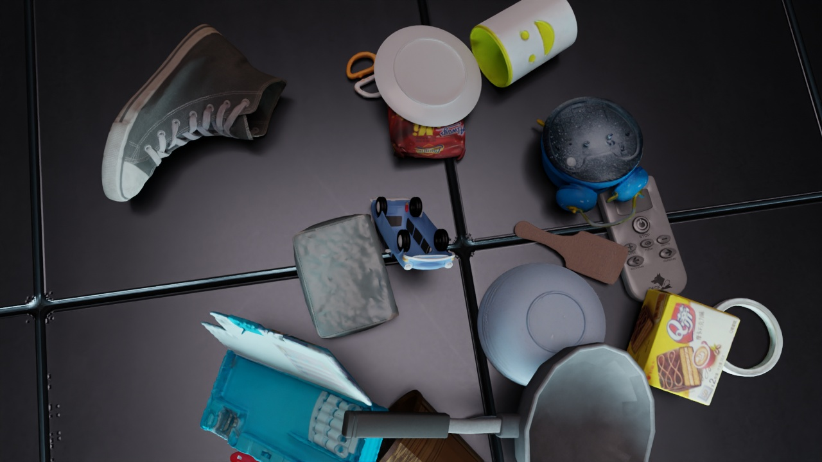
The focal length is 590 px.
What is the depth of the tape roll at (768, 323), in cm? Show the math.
Edges: (748, 298), (748, 377)
Real size across the view ≈ 9.5 cm
Apparent size = 377 − 298 = 79 px
Depth = focal length × real size ÷ apparent size = 590 × 9.5 ÷ 79 = 70.9 cm
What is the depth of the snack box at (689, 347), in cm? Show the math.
Edges: (634, 328), (726, 361)
Real size across the view ≈ 11.2 cm
Apparent size = √((726 − 634)² + (361 − 328)²) = 98 px
Depth = focal length × real size ÷ apparent size = 590 × 11.2 ÷ 98 = 67.4 cm
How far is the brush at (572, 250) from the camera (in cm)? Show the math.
Edges: (514, 225), (623, 267)
Real size across the view ≈ 14.2 cm
Apparent size = √((623 − 514)² + (267 − 225)²) = 117 px
Depth = focal length × real size ÷ apparent size = 590 × 14.2 ÷ 117 = 71.6 cm
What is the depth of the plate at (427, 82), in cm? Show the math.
Edges: (374, 76), (481, 76)
Real size across the view ≈ 12.8 cm
Apparent size = 481 − 374 = 107 px
Depth = focal length × real size ÷ apparent size = 590 × 12.8 ÷ 107 = 70.6 cm
